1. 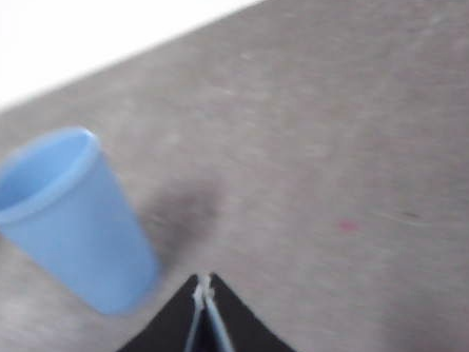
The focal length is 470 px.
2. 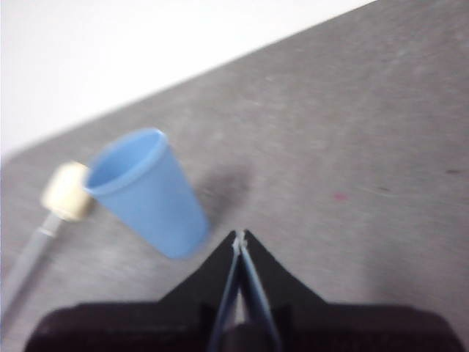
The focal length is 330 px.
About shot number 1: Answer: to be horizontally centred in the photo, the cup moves right.
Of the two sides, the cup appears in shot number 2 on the left.
